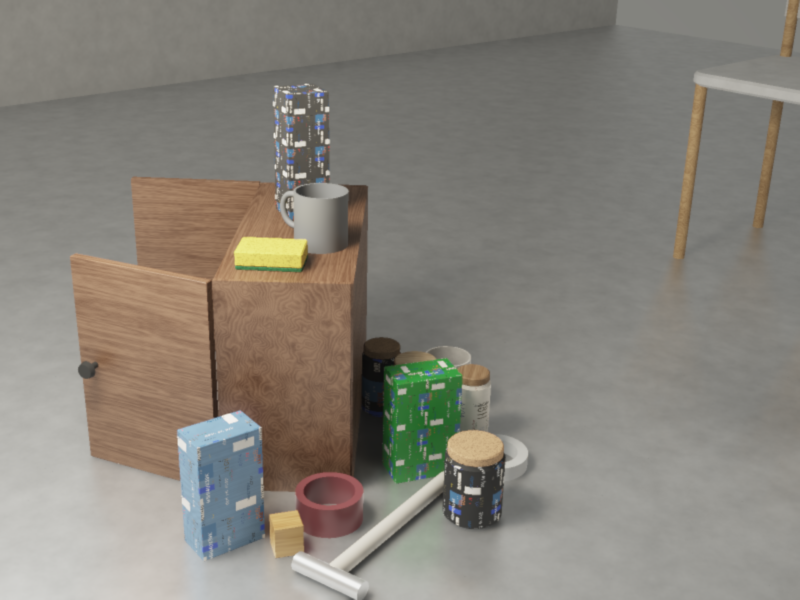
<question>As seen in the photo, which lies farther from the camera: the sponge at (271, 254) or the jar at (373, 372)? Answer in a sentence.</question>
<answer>Between the sponge at (271, 254) and the jar at (373, 372), the one lying at greater depth is the jar.</answer>
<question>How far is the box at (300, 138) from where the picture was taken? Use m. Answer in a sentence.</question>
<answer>In this image, the depth of the box at (300, 138) is roughly 1.69 m.</answer>
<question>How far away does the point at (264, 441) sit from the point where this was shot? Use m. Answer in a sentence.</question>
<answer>The point at (264, 441) is at a depth of 1.58 m.</answer>
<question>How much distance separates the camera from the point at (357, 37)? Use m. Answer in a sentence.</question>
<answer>The distance from the camera to the point at (357, 37) comes out to 5.07 m.</answer>
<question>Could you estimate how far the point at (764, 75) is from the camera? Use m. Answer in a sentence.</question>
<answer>From the lens, the point at (764, 75) is about 2.43 m away.</answer>
